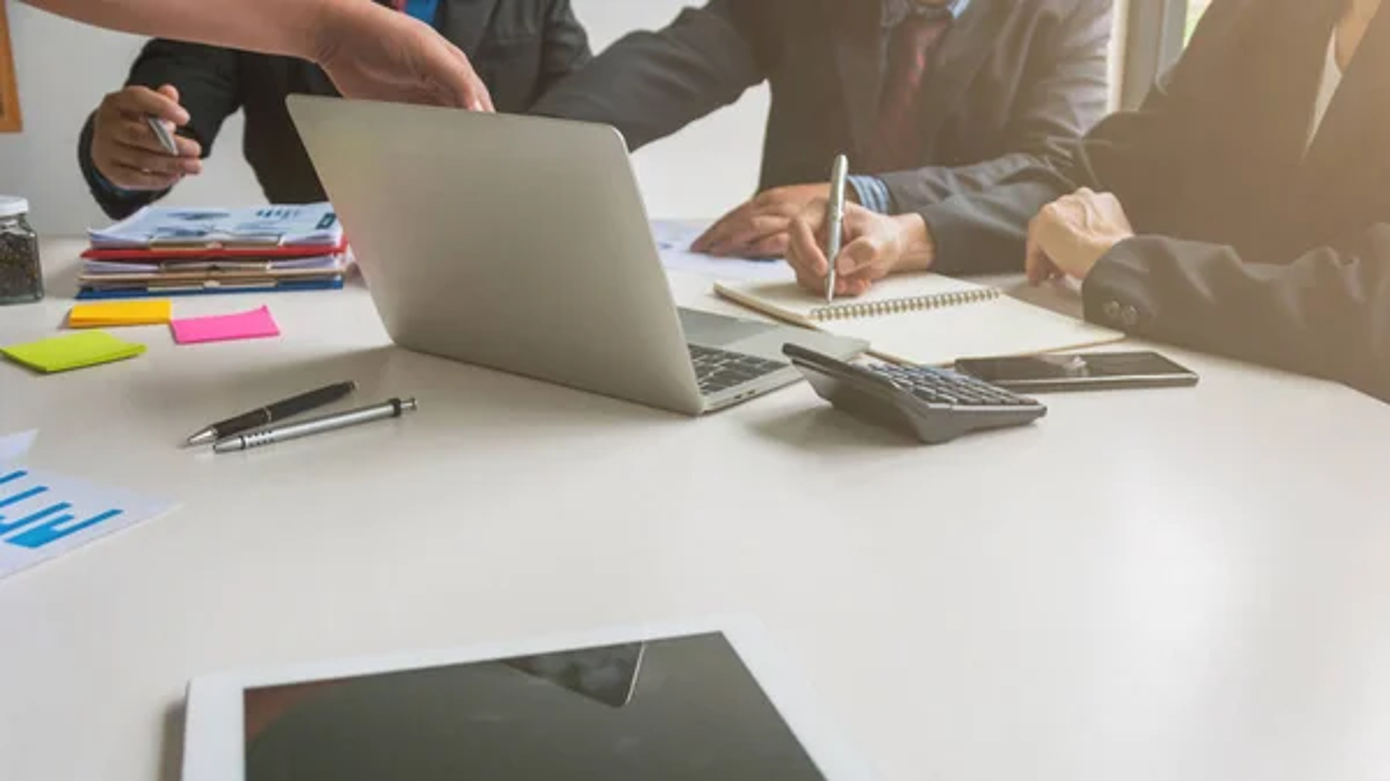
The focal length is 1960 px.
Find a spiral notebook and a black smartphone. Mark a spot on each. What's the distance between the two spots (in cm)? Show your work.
Spiral notebook: at (923, 320), depth ≈ 137.8 cm
Black smartphone: at (1078, 371), depth ≈ 122.4 cm
Difference across the image ≈ 8.7 cm
Depth difference = 137.8 - 122.4 = 15.4 cm
Straight-line distance = √(difference across the image² + depth difference²) = √(8.7² + 15.4²) = 17.7 cm
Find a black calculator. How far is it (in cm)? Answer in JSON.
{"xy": [913, 397], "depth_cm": 109.2}
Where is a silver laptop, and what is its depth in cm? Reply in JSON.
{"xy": [531, 253], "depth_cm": 115.9}
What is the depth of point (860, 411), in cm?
113.9
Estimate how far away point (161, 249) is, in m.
1.504
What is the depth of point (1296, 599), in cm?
91.8
